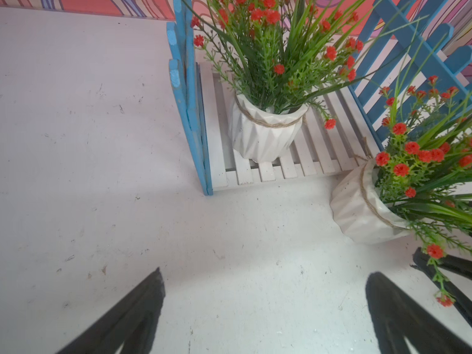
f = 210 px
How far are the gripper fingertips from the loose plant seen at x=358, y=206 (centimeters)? 18.3
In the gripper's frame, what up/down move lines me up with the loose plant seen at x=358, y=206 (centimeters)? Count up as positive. -5.8
